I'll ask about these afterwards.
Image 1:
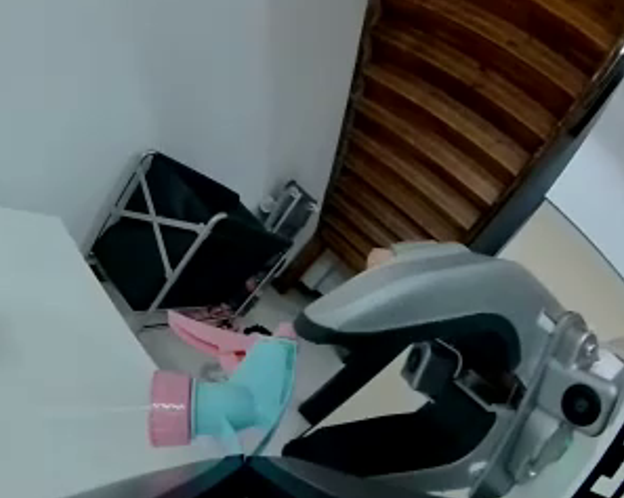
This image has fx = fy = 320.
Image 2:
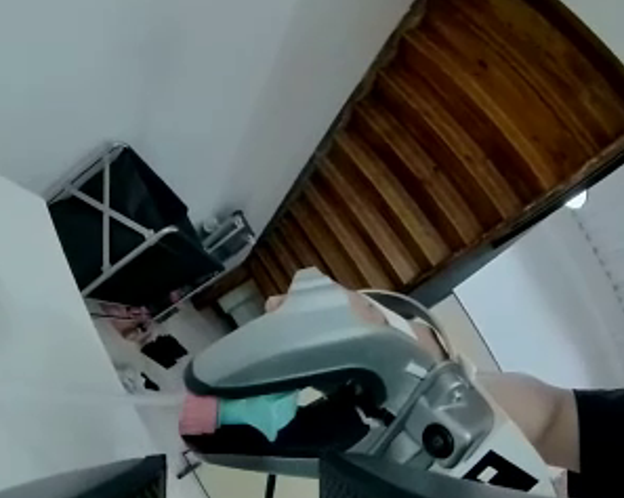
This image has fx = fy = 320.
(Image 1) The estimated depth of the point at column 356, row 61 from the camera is 198 cm.
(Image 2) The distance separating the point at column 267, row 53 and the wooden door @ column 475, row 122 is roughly 112 cm.
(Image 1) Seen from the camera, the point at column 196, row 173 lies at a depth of 150 cm.
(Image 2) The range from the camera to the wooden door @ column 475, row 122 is 166 cm.
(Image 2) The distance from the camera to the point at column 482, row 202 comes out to 177 cm.
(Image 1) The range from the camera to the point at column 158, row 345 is 146 cm.
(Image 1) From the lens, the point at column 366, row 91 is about 223 cm away.
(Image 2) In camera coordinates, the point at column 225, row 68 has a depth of 127 cm.
